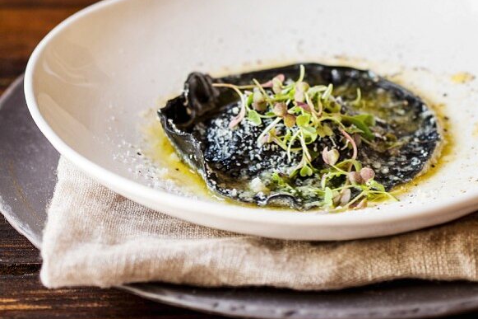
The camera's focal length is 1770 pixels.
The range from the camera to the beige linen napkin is 64.8 cm.
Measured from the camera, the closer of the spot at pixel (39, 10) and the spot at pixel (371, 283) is the spot at pixel (371, 283).
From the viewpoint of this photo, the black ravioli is 71.0 cm away.
